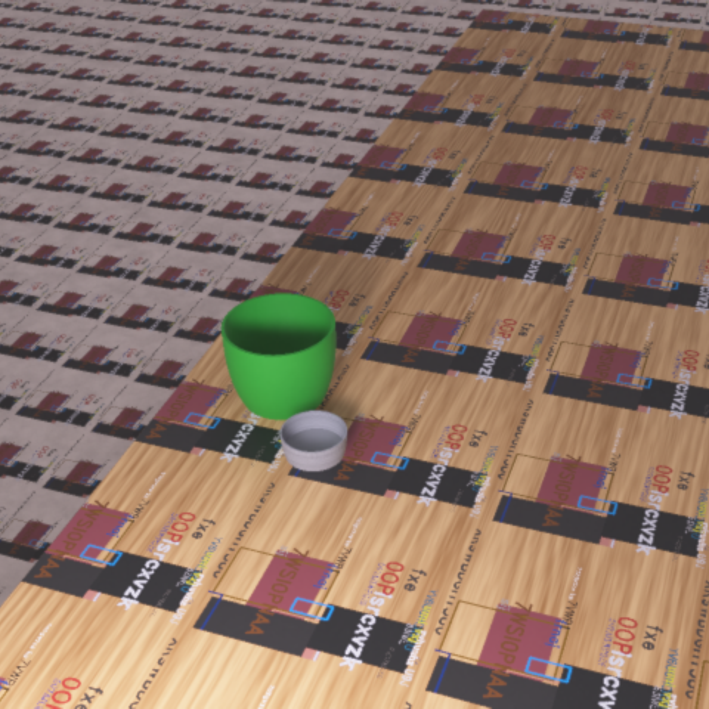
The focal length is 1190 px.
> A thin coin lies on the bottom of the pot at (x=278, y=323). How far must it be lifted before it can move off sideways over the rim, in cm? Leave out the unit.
7.6
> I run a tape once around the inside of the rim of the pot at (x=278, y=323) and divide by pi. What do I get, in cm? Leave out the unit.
9.8
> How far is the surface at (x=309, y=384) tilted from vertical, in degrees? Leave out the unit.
7
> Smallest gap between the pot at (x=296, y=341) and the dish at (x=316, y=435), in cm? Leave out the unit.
1.4
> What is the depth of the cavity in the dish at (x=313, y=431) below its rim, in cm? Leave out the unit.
1.8
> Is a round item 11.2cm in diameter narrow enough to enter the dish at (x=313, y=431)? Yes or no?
No.
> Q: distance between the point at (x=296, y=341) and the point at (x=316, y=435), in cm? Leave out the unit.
11.7
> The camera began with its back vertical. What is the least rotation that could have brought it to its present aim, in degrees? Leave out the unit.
35
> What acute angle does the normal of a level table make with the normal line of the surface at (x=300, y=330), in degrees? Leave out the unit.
84
